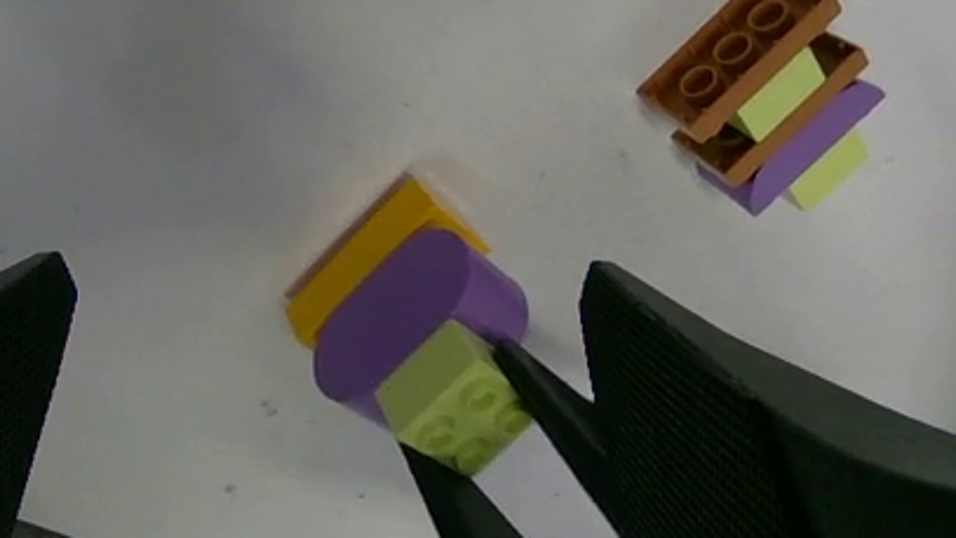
- If the yellow-green brick at [839, 165] should be pushed away from the yellow brick at [405, 212], do the fingers go on its right or left side in the camera image?
- left
- If this image loads line by line from the top down, which of the purple brick at [438, 278] or the green brick at [447, 400] appears on screen first?
- the purple brick
- If this picture were rotated 90 degrees clockwise, which of the green brick at [447, 400] or the yellow brick at [405, 212] would be further left?
- the green brick
- When shrinking the frame from the left edge only, which survives the crop longest, the yellow brick at [405, 212] or the yellow-green brick at [839, 165]?
- the yellow-green brick
